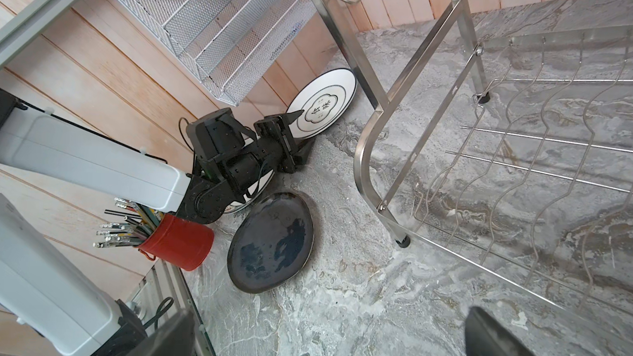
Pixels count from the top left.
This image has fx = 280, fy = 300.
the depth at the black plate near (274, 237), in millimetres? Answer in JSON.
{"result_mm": 472}

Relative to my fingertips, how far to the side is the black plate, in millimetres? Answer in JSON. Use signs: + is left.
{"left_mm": 87}

